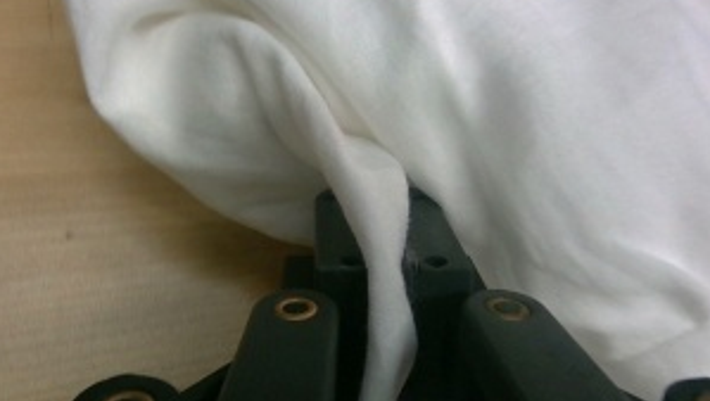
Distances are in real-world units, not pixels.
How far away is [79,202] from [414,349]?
3.49 inches

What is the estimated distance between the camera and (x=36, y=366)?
0.331 ft

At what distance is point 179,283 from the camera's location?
4.62 inches

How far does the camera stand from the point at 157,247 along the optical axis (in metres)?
0.120

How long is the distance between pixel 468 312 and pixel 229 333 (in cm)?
6.3

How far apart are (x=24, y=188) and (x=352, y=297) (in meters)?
0.089

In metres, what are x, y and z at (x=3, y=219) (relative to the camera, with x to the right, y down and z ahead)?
(-0.081, 0.004, 0.113)

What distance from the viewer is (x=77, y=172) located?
124 millimetres

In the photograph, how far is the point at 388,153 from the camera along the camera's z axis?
0.098 meters

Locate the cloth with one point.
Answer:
(590, 105)

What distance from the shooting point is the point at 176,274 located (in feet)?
0.388

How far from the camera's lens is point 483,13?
0.097 m

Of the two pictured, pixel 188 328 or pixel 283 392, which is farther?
pixel 188 328

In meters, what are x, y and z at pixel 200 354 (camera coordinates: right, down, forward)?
(-0.034, 0.034, 0.111)

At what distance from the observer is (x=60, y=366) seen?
10.2 centimetres

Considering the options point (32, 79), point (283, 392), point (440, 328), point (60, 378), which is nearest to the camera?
point (283, 392)

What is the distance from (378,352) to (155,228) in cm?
7.0

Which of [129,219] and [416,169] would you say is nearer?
[416,169]
